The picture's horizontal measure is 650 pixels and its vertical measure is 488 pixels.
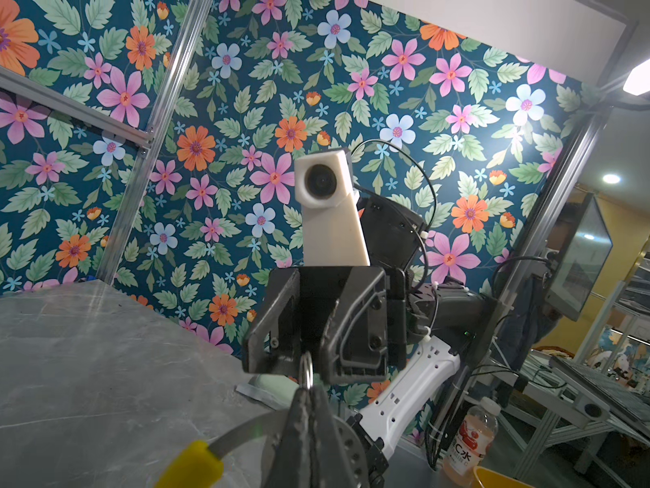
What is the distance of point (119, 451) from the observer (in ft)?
1.244

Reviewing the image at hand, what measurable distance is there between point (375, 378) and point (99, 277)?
0.918 m

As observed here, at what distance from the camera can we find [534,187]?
68.6 centimetres

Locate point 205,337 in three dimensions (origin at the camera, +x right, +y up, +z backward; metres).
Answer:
(-0.355, -0.259, -0.787)

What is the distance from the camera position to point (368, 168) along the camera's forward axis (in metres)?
0.717

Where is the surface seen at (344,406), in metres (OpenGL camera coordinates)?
(0.050, -0.412, -0.739)

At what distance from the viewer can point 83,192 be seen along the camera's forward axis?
645 mm

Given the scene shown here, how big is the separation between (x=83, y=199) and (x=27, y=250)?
153 mm

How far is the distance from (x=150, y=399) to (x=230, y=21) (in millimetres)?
871

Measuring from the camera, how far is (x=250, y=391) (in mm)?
604

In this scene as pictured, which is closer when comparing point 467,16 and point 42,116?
point 42,116

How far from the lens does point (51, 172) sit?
559 millimetres

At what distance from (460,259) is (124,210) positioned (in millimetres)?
936

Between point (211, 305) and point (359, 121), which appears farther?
point (211, 305)

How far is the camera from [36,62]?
0.465 m

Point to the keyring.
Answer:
(308, 373)

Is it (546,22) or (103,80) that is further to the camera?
(546,22)

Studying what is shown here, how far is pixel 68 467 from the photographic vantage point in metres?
0.333
